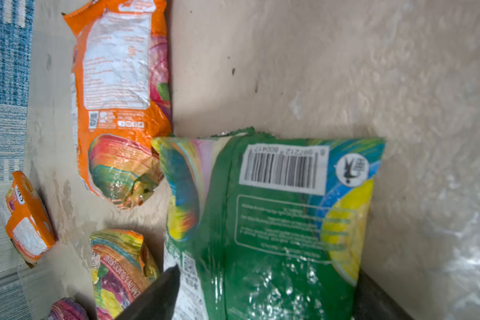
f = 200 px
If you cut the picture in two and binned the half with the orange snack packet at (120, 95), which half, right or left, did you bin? Left.
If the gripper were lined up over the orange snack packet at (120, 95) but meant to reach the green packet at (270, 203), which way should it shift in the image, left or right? Right.
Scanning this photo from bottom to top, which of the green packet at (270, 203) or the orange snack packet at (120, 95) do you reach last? The orange snack packet.
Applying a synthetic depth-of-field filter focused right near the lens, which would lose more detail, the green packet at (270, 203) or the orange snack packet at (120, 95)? The orange snack packet.
